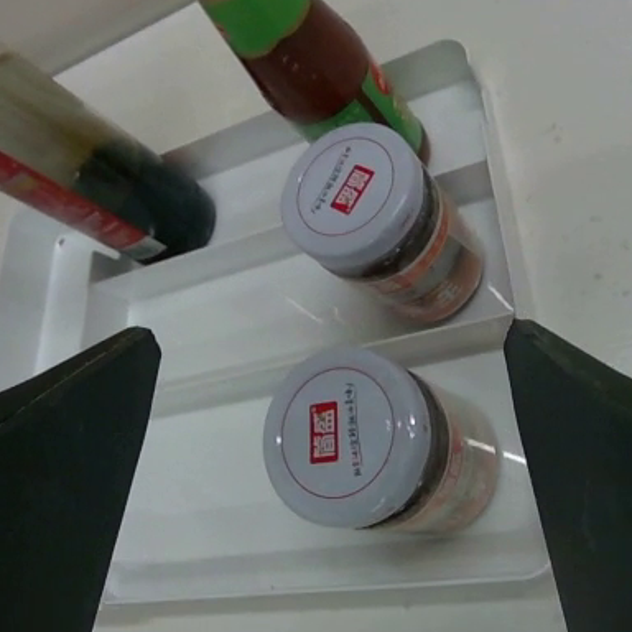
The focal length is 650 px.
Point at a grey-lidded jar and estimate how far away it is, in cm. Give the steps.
Pixel: (372, 446)
Opposite edges: (376, 528), (387, 359)
Size in the image = √((387 − 376)² + (528 − 359)²) = 169 px
Physical size ≈ 5.6 cm
Distance = focal length × physical size ÷ size in the image = 650 × 5.6 ÷ 169 = 21.5 cm
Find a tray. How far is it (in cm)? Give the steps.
Pixel: (237, 310)
Opposite edges: (236, 127), (272, 593)
Size in the image = √((272 − 236)² + (593 − 127)²) = 467 px
Physical size ≈ 26.7 cm
Distance = focal length × physical size ÷ size in the image = 650 × 26.7 ÷ 467 = 37.2 cm
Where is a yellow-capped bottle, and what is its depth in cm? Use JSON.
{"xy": [306, 60], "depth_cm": 27.4}
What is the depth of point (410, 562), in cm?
28.7
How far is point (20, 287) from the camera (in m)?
0.466
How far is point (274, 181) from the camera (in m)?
0.416
